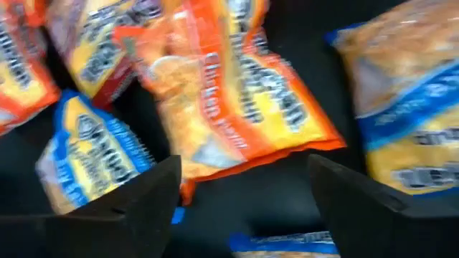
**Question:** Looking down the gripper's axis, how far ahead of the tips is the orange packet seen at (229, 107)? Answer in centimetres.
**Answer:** 5.7

